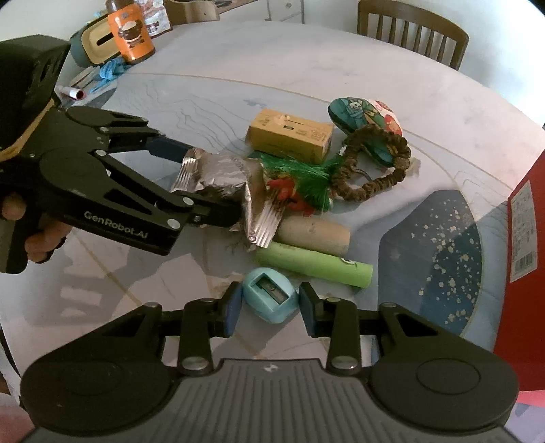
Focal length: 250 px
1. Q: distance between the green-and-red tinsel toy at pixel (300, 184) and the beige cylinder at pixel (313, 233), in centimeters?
4.1 centimeters
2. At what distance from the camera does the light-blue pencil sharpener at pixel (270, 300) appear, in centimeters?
12.6 centimeters
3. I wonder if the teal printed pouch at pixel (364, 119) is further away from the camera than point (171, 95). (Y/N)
N
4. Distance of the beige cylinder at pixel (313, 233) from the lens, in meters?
0.173 meters
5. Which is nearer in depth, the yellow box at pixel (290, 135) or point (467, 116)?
the yellow box at pixel (290, 135)
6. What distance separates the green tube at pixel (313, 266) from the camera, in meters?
0.166 meters
